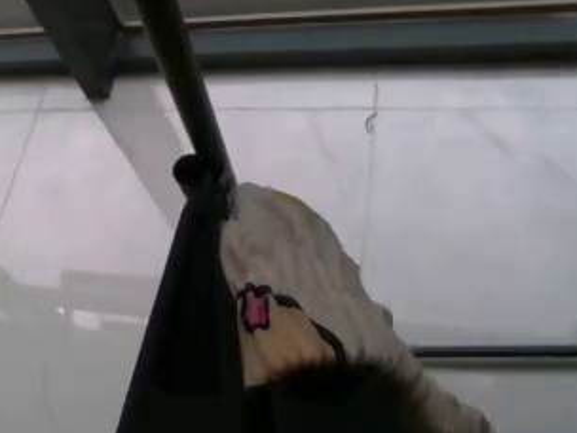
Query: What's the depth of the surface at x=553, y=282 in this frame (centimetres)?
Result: It's roughly 112.5 centimetres from the lens.
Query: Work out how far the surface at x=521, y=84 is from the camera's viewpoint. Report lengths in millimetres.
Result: 1298 millimetres or so.
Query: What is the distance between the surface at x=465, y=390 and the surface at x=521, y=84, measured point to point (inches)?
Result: Close to 24.0 inches.
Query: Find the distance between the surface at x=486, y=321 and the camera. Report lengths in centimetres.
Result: Maybe 110.2 centimetres.
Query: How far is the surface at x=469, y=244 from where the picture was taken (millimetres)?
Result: Depth: 1165 millimetres.
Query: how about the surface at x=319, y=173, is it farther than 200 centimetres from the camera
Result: No.
